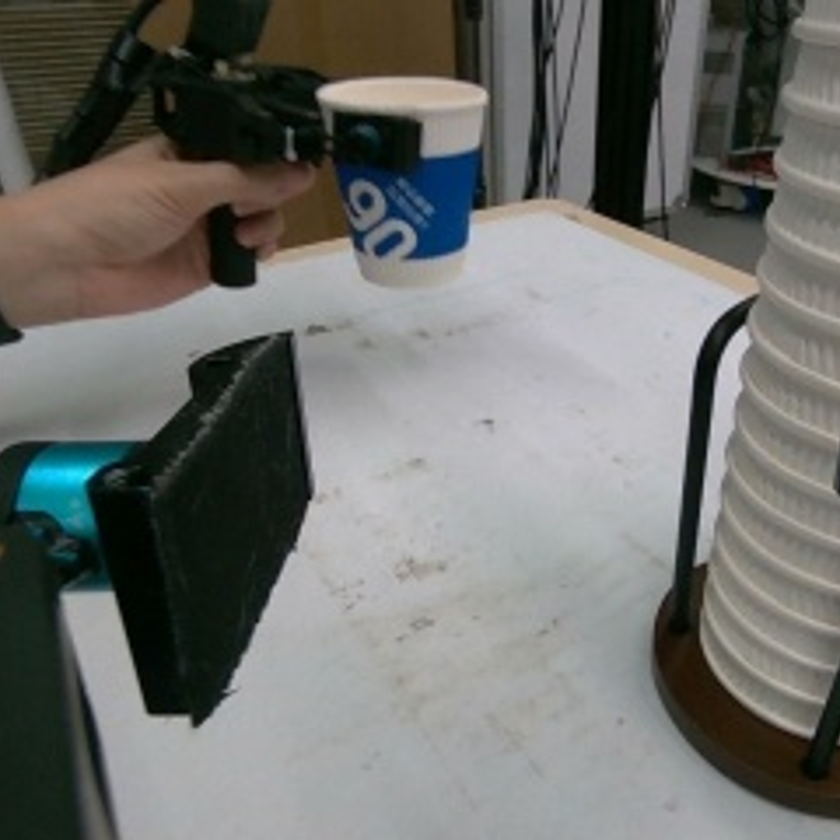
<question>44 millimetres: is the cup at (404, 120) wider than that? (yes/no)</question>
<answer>yes</answer>
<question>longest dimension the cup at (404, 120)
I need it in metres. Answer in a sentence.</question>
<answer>A ruler laid along the cup at (404, 120) would read about 0.103 metres.</answer>
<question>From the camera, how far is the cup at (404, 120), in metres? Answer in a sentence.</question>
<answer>The depth of the cup at (404, 120) is 0.338 metres.</answer>
